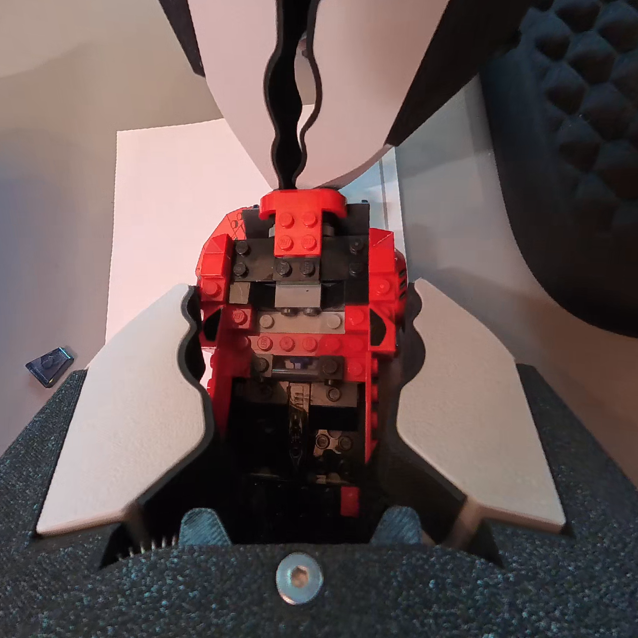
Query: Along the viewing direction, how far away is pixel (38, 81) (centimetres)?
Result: Estimated at 19.7cm.
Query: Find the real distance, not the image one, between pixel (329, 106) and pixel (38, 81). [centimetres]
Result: approx 19.4cm
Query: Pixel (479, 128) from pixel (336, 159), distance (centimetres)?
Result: Around 7.8cm.
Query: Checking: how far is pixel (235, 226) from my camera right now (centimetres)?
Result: Somewhere near 14.8cm.
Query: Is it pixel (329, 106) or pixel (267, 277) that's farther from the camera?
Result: Pixel (267, 277) is farther.
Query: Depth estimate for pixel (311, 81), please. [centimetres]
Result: About 17.5cm from the camera.
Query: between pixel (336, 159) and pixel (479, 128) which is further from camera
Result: The more distant is pixel (479, 128).
